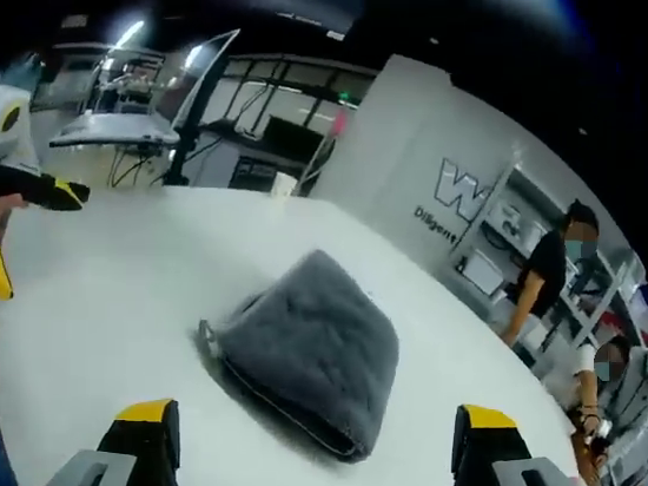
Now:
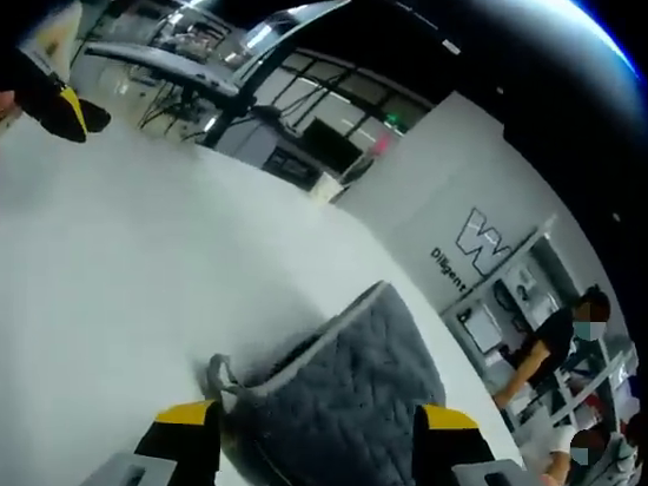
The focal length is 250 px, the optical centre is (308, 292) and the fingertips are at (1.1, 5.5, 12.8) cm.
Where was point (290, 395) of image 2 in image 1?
[246, 332]
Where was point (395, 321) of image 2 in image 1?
[324, 273]
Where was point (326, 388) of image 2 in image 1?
[271, 324]
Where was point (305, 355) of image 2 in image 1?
[254, 306]
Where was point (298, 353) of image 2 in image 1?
[250, 306]
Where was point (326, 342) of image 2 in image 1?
[268, 296]
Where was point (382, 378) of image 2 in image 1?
[315, 314]
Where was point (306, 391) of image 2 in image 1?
[257, 327]
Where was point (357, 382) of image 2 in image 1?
[295, 319]
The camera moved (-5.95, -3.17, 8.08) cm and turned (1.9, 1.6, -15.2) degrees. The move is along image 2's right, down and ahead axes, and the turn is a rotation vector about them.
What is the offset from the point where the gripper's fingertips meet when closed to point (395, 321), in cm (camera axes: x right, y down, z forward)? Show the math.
In image 1: (324, 273)
Lens distortion: small
Without the rotation = (324, 273) rotated by (-1.9, -1.6, 15.2) degrees = (320, 285)
Parallax in x = 320 − 395 = -75 px
Pixels from centre = 320 − 308 = 12 px
Depth = (focal length × move right − pixels from centre × move ahead) / parallax = (250 × (-5.95) − 12 × 8.08) / (-75) = (-1487.5 − 96.96) / (-75) = -1584.46 / (-75) = 21.1 cm
Right of the camera ≈ 7.7 cm
Down from the camera ≈ 2.6 cm
Offset = (right, down, depth) − fingertips = (7.7, 2.6, 21.1) − (1.1, 5.5, 12.8) = (6.6, -2.9, 8.3) cm
Between the fingers? no
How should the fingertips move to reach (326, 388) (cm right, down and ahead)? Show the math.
In image 1: (271, 324)
Lens distortion: small
Without the rotation = (271, 324) rotated by (-1.9, -1.6, 15.2) degrees = (255, 321)
Parallax in x = 255 − 326 = -71 px
Pixels from centre = 255 − 308 = -53 px
Depth = (focal length × move right − pixels from centre × move ahead) / parallax = (250 × (-5.95) − (-53) × 8.08) / (-71) = (-1487.5 − (-428.24)) / (-71) = -1059.26 / (-71) = 14.9 cm
Right of the camera ≈ 1.1 cm
Down from the camera ≈ 6.1 cm
Offset = (right, down, depth) − fingertips = (1.1, 6.1, 14.9) − (1.1, 5.5, 12.8) = (0.0, 0.6, 2.1) cm
Between the fingers? no
